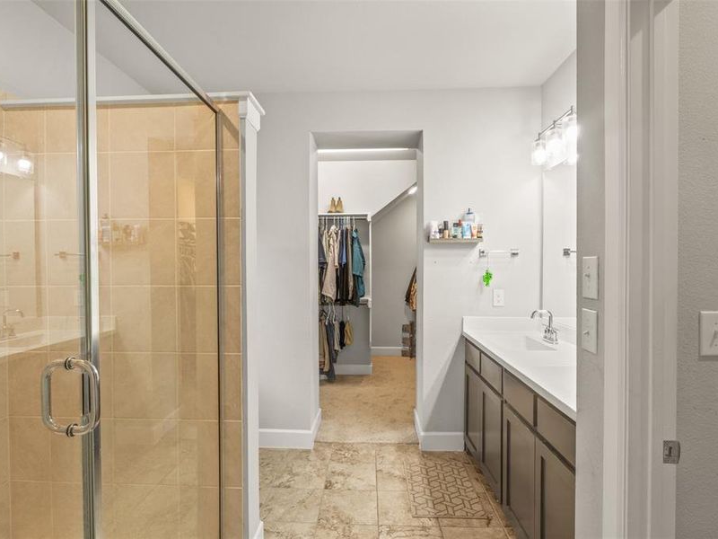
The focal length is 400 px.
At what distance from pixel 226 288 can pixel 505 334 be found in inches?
80.9

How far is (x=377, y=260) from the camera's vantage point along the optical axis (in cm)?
577

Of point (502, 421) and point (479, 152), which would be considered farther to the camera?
point (479, 152)

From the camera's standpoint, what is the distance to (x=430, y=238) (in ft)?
9.40

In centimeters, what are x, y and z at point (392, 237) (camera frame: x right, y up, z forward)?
(49, 46, 576)

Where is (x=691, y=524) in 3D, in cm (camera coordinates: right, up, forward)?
(75, -58, 92)

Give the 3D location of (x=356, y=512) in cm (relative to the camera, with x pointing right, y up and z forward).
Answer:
(-1, -131, 213)

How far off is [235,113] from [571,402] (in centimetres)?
167

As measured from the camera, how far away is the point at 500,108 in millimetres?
2909

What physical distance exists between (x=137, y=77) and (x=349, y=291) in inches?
143

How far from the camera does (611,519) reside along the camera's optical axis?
933mm

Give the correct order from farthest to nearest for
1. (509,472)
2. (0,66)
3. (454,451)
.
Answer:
(454,451), (509,472), (0,66)

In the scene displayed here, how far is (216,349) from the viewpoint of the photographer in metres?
1.62

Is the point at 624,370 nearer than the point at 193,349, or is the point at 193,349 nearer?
the point at 624,370

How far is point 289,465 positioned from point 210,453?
1.21m

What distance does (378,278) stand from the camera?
19.0 feet

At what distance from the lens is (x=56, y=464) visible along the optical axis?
1076 millimetres

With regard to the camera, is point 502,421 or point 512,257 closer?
point 502,421

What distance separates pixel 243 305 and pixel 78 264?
2.31ft

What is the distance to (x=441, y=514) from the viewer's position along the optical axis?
213 centimetres

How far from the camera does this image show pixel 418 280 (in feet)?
9.98

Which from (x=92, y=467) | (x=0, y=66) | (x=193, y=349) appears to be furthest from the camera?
(x=193, y=349)

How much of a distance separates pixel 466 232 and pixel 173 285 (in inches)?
80.5
